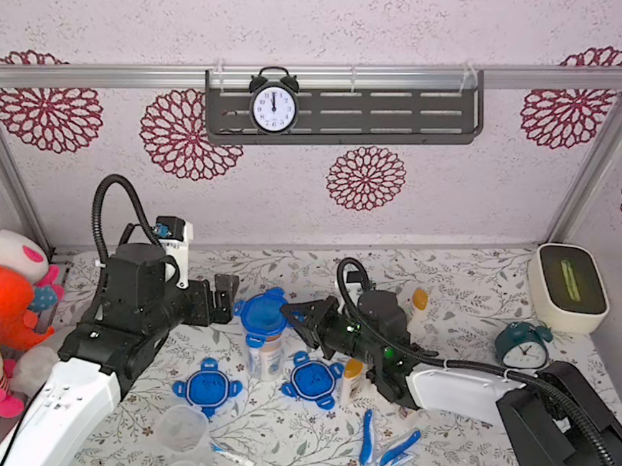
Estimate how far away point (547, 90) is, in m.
0.99
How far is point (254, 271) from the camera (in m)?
1.20
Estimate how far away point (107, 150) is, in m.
1.08
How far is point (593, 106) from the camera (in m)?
1.02
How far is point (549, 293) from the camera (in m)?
1.07
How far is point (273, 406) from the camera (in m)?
0.98
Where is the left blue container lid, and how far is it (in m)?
(209, 388), 1.012 m
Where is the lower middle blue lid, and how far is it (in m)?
(315, 381), 1.020 m
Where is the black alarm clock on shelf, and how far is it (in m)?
(274, 104), 0.915 m
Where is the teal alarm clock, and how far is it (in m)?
(523, 345), 0.994 m
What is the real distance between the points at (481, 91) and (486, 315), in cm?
45.3
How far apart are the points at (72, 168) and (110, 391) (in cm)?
73.0
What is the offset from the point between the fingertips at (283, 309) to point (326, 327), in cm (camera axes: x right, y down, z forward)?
6.6, 2.6, -7.9
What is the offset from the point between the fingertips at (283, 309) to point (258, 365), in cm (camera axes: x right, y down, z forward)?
-4.3, 10.3, 6.9
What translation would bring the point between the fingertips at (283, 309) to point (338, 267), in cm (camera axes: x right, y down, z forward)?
8.1, -6.4, -11.3
